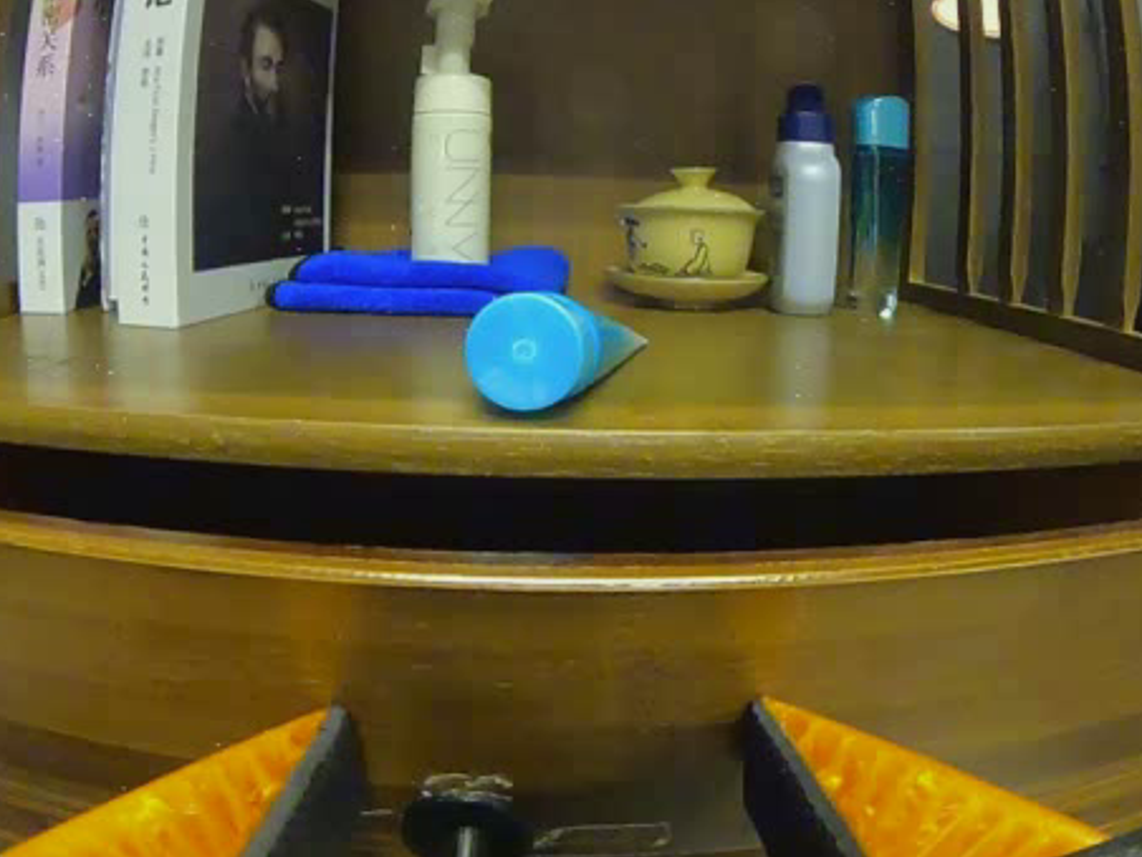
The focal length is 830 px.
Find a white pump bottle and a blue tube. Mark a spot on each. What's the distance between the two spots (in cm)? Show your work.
White pump bottle: pixel (450, 92), depth ≈ 42.0 cm
Blue tube: pixel (552, 345), depth ≈ 20.5 cm
Difference across the image ≈ 17.1 cm
Depth difference = 42.0 - 20.5 = 21.5 cm
Straight-line distance = √(difference across the image² + depth difference²) = √(17.1² + 21.5²) = 27.5 cm
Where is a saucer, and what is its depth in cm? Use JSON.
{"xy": [698, 294], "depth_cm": 41.6}
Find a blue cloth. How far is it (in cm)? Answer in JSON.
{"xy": [382, 281], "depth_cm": 39.2}
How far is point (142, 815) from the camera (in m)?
0.096
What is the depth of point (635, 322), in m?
0.387
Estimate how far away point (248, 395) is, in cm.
22.6
